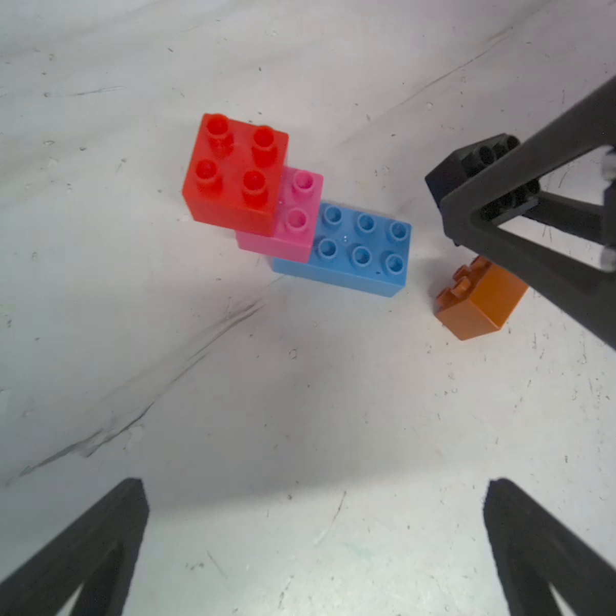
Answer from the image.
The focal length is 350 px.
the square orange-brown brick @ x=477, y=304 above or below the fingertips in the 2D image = above
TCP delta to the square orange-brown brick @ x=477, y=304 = right by 70 mm, up by 19 mm, forward by 74 mm
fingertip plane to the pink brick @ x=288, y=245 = 71 mm
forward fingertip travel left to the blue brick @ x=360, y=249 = 91 mm
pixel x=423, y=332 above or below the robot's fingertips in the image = above
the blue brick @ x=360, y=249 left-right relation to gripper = right
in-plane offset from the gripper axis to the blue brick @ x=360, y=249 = right by 19 mm, up by 37 mm
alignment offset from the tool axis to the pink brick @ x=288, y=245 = left by 12 mm, up by 45 mm
